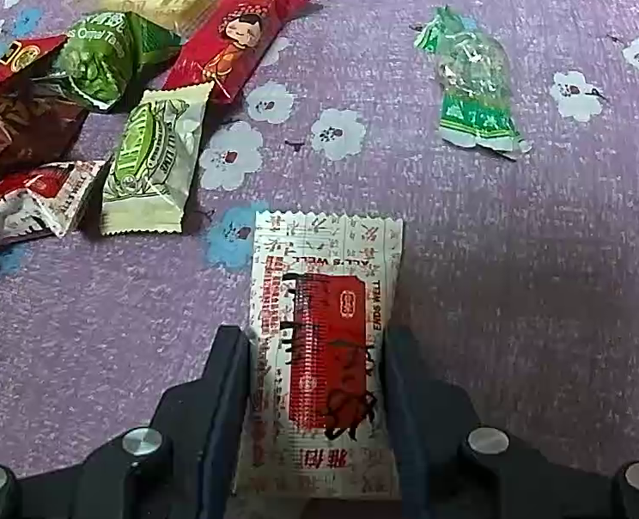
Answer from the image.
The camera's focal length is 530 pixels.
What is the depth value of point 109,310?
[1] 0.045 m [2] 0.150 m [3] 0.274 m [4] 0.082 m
2
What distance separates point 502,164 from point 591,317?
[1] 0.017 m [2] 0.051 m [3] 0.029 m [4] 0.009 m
2
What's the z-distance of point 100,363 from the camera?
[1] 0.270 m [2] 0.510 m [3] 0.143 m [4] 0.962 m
3
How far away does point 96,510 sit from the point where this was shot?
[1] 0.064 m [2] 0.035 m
1
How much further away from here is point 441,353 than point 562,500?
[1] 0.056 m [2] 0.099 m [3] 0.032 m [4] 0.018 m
1
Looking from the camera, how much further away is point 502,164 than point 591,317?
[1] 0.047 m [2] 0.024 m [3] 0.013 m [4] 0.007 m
2
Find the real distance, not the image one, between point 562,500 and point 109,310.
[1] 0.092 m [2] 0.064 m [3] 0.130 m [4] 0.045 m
3
